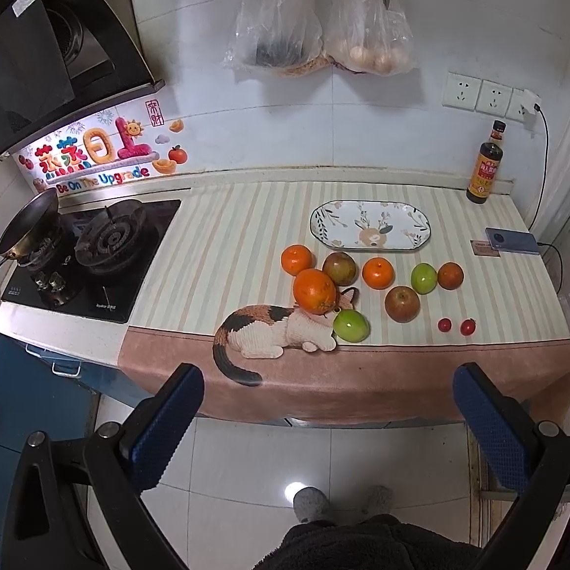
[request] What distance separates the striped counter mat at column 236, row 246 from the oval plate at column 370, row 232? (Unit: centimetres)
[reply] 30.7cm
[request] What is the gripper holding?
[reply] The gripper isn't holding anything.
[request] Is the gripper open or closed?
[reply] The gripper is open.
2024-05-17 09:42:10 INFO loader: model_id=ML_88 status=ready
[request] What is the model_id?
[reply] ML_88
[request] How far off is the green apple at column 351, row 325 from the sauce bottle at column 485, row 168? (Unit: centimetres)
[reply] 54.0cm
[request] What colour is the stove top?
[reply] Black
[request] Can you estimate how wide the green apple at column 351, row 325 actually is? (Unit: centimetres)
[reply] 6.5cm
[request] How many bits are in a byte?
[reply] Eight bits
